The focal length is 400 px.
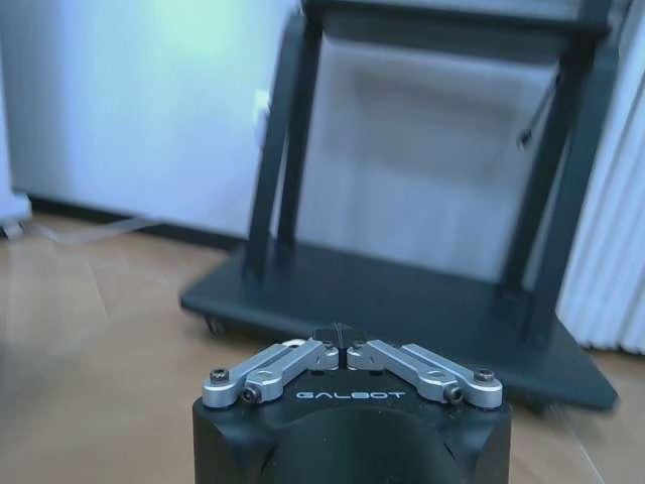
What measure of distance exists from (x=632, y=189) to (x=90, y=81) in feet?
4.30

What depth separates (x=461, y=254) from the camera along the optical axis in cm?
101.4

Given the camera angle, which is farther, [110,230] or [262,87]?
[110,230]

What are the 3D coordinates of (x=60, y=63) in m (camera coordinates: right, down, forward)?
(-0.697, -0.497, 1.064)

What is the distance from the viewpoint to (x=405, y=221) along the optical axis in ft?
3.34

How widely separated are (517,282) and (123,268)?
35.64 inches

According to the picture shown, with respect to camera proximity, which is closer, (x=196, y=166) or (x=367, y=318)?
(x=367, y=318)

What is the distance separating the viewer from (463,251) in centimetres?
101.1

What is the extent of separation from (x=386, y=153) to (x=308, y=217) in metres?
0.26

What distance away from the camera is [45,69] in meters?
1.08

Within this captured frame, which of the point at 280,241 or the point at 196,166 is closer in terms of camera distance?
the point at 280,241

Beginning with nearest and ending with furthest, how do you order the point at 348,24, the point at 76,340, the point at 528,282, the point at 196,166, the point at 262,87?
the point at 76,340 → the point at 348,24 → the point at 528,282 → the point at 262,87 → the point at 196,166

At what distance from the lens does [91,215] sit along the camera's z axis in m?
1.17

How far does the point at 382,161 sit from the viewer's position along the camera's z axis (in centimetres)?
98.8

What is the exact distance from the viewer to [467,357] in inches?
23.76

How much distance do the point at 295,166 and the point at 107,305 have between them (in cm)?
48.6

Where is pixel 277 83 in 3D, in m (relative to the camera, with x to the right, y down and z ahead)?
(-0.073, -0.297, 0.720)

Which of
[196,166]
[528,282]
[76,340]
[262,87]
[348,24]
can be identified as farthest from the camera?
[196,166]

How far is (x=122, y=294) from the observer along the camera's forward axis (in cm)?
81.0

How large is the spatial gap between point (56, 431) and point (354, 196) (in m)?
0.77

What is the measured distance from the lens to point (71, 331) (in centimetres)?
66.4

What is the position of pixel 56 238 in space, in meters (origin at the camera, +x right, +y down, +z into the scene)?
(-0.690, -0.019, 1.037)

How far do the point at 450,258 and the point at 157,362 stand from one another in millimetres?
736
